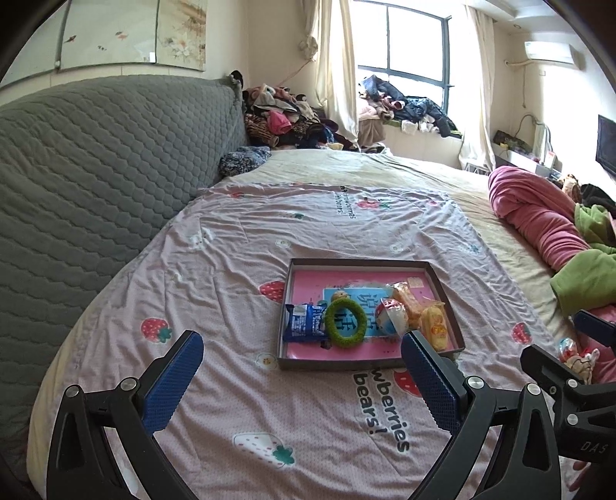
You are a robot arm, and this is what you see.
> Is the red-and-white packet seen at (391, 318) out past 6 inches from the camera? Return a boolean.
True
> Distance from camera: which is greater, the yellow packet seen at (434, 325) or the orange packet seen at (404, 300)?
The orange packet
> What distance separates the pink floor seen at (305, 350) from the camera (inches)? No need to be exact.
Around 14 inches
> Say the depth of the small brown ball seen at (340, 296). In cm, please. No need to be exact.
Around 40 centimeters
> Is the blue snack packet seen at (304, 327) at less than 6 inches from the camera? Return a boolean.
False
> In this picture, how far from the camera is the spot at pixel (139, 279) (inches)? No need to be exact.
Around 17 inches
